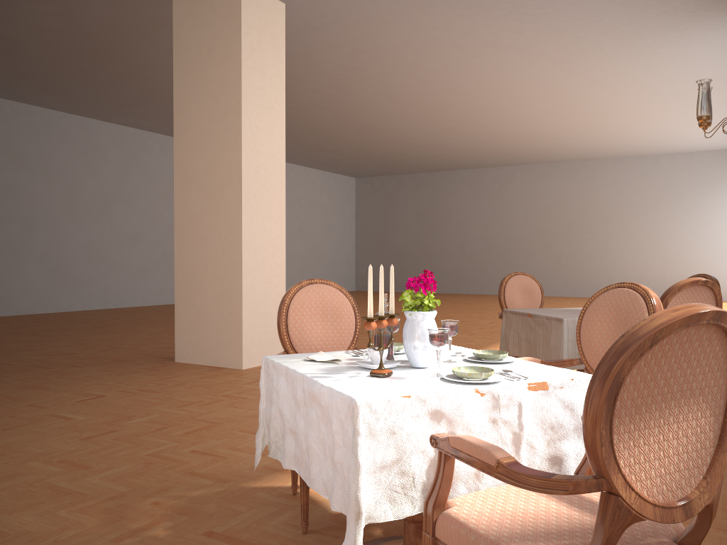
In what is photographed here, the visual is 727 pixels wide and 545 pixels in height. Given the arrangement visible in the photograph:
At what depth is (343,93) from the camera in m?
11.1

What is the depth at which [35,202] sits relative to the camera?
1212 centimetres

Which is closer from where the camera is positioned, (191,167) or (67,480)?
(67,480)

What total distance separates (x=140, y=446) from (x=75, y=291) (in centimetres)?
1056

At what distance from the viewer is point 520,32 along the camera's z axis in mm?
8177

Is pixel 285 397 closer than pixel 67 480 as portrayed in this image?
Yes

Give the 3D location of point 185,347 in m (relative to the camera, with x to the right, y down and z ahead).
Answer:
(-1.77, 0.67, 6.26)

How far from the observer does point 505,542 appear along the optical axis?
50.7 inches

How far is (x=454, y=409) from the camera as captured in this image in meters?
1.61

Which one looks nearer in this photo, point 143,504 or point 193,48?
point 143,504

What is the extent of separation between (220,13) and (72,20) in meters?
3.01

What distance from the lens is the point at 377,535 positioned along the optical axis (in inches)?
91.2

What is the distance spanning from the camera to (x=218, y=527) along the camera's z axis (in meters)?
2.38

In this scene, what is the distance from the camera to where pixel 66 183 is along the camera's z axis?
1267 centimetres

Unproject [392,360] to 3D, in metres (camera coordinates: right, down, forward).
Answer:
(0.09, 0.26, 2.02)

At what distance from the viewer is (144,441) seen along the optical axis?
3.52 metres

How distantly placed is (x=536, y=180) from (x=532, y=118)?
6.28 meters

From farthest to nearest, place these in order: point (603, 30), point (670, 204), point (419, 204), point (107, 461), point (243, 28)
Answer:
point (419, 204), point (670, 204), point (603, 30), point (243, 28), point (107, 461)

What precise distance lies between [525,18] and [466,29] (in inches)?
30.0

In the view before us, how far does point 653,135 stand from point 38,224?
44.5ft

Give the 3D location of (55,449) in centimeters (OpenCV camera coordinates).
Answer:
(-165, 91, 337)

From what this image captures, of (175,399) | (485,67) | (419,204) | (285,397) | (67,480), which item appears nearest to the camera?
(285,397)

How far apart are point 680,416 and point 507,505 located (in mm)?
472
